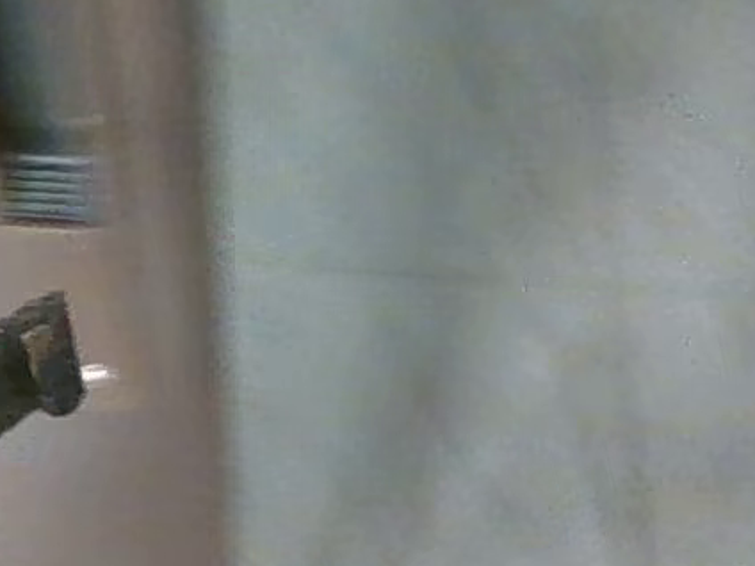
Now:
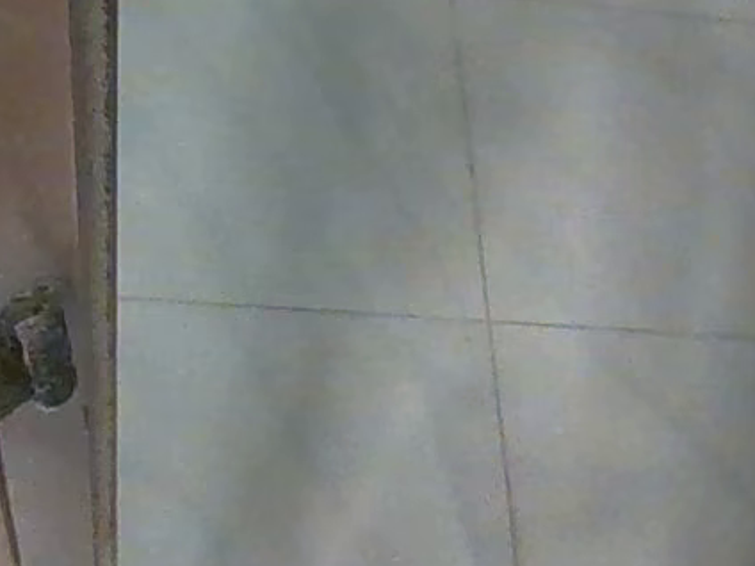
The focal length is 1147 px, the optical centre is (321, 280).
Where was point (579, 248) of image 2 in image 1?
[710, 212]
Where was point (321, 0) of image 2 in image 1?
out of view
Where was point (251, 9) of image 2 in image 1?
out of view
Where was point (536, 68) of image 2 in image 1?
[669, 34]
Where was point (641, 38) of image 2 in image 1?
out of view
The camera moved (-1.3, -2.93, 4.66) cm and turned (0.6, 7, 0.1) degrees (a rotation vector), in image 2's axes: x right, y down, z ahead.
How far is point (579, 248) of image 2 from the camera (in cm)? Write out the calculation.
Same point in image 1: (710, 212)
Lens distortion: small
Without the rotation = (710, 212) rotated by (-0.6, -7, -0.1) degrees = (559, 226)
Shift in y = 226 − 248 = -22 px
Pixels from centre = 226 − 280 = -54 px
Depth = (focal length × move down − pixels from centre × move ahead) / shift = (1147 × (-2.93) − (-54) × 4.66) / (-22) = (-3360.71 − (-251.64)) / (-22) = -3109.07 / (-22) = 141.3 cm
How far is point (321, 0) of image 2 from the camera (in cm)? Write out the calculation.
Same point in image 1: out of view, so can't triangulate
Depth ≈ 156.4 cm
